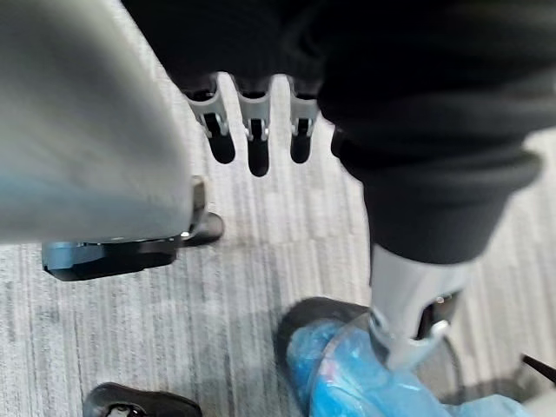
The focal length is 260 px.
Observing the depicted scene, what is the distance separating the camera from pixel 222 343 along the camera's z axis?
1.613 feet

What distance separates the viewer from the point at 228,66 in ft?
0.22

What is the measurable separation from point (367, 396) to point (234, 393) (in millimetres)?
308

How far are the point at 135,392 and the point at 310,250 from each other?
396 millimetres

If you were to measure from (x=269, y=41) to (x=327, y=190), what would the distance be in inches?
21.60

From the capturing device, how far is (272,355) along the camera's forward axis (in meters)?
0.51

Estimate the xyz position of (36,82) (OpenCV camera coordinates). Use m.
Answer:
(-0.084, -0.046, 0.088)

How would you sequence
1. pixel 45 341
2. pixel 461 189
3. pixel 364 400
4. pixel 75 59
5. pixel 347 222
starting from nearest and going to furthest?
pixel 461 189, pixel 75 59, pixel 364 400, pixel 45 341, pixel 347 222

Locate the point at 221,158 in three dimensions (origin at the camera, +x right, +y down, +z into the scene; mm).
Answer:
(-42, -39, 174)

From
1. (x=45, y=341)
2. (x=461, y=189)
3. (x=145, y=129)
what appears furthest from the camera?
(x=45, y=341)

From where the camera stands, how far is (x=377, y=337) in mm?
101

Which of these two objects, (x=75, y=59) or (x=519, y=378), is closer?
(x=75, y=59)

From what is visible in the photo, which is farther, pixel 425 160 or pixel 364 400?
pixel 364 400

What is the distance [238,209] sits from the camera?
0.53 meters

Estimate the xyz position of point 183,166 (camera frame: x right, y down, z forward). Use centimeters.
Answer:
(-7.4, -3.7, 19.3)

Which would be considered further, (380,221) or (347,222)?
(347,222)

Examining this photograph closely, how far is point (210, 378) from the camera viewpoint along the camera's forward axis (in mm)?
479

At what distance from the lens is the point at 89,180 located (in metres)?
0.11

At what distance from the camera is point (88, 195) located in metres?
0.12

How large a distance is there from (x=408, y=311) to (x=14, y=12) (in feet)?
0.51

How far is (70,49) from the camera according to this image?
0.10 metres

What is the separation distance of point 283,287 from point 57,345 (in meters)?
0.39
